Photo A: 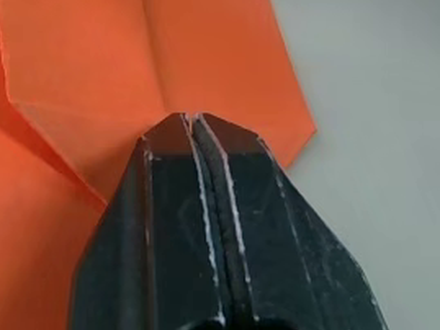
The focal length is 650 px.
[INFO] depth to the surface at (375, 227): 5 inches.
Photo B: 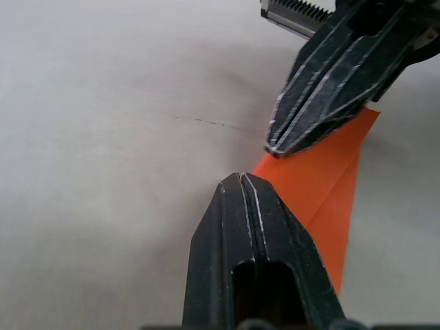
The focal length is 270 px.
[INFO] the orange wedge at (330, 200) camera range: 4 inches.
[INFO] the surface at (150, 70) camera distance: 5 inches.
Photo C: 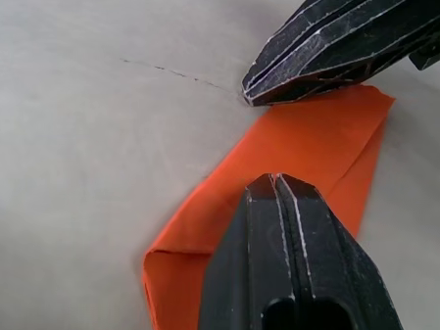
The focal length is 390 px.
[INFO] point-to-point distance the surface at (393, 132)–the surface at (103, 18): 4 inches.
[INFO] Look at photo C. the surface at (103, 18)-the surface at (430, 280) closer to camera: The surface at (430, 280).
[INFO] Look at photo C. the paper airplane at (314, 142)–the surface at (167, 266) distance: 2 inches.
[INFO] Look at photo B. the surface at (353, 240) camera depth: 4 inches.
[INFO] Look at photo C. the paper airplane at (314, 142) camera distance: 5 inches.
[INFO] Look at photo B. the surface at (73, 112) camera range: 5 inches.
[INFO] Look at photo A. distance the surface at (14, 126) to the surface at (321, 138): 2 inches.
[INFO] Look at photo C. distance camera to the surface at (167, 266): 3 inches.
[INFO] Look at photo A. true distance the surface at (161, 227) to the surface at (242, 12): 3 inches.
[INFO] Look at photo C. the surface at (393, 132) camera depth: 5 inches.
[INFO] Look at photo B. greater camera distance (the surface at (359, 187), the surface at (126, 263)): The surface at (359, 187).
